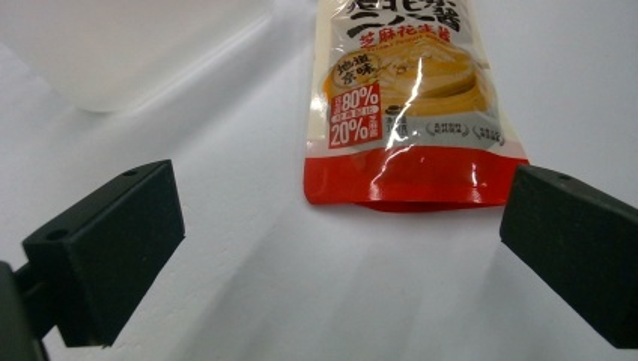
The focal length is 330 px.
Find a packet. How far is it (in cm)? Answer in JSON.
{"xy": [416, 149], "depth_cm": 12.4}
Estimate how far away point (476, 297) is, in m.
0.112
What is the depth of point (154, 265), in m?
0.076
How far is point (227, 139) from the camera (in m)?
0.153
